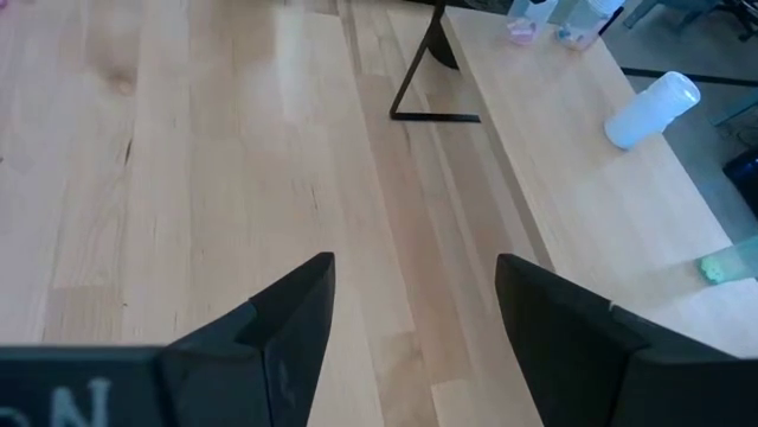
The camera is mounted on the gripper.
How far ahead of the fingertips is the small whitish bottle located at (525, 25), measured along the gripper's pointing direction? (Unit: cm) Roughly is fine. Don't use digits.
Twenty-nine centimetres.

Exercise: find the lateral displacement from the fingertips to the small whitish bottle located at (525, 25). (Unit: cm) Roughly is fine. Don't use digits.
Right twelve centimetres.

